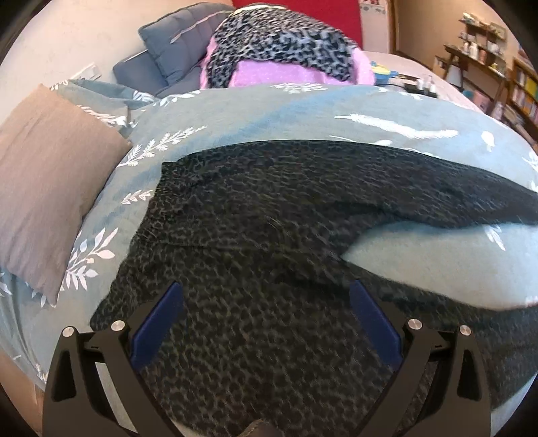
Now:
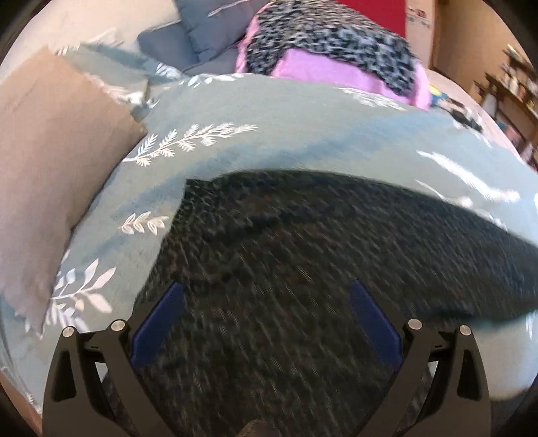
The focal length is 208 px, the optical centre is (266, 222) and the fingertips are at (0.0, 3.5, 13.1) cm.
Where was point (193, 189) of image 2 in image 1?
[167, 167]
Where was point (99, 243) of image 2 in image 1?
[105, 216]
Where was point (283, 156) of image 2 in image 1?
[224, 138]
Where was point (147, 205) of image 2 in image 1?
[138, 185]
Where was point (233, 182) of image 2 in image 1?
[192, 160]
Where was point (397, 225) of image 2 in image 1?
[306, 164]
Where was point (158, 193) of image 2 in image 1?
[145, 177]
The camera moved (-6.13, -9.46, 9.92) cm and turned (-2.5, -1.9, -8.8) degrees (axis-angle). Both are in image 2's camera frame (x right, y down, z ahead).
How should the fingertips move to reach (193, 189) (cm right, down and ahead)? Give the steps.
In image 1: (167, 167)
Lens distortion: too large to triangulate
Depth ≈ 22.7 cm
Right of the camera ≈ -8.4 cm
Down from the camera ≈ -3.8 cm
Offset = (right, down, depth) - fingertips = (-8.4, -3.8, 22.7) - (0.0, 3.5, 13.1) = (-8.4, -7.3, 9.6) cm
Between the fingers? no
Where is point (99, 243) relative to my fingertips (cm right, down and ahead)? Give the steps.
In image 1: (105, 216)
Lens distortion: too large to triangulate
Depth ≈ 21.0 cm
Right of the camera ≈ -22.4 cm
Down from the camera ≈ 2.8 cm
Offset = (right, down, depth) - fingertips = (-22.4, 2.8, 21.0) - (0.0, 3.5, 13.1) = (-22.4, -0.7, 7.9) cm
Between the fingers? no
